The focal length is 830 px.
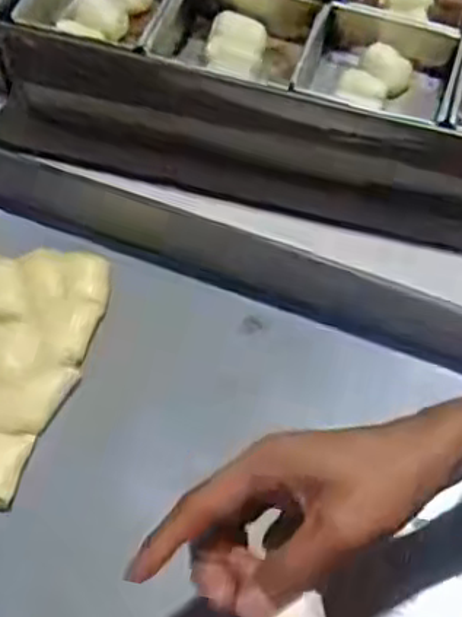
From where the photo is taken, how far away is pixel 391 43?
608mm

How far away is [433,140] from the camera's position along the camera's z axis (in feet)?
1.81

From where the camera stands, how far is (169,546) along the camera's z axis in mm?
369

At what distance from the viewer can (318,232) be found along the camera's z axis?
2.077 ft

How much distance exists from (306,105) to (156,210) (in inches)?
4.96

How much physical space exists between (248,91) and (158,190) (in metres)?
0.13

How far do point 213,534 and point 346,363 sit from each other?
216mm

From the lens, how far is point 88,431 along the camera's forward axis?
0.58m

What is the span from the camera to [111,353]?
59.6 centimetres

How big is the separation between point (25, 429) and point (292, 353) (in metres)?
0.19

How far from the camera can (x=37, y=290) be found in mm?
607

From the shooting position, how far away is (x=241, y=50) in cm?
62.2

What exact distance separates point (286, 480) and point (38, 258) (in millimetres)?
318

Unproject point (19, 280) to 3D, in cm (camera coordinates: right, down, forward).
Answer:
(-14.6, -1.9, 61.0)

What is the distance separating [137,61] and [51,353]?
0.21m

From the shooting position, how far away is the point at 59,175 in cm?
61.0

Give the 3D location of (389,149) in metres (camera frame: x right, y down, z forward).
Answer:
(0.112, -0.112, 0.576)

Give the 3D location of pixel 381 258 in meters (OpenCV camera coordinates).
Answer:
(0.115, -0.038, 0.621)
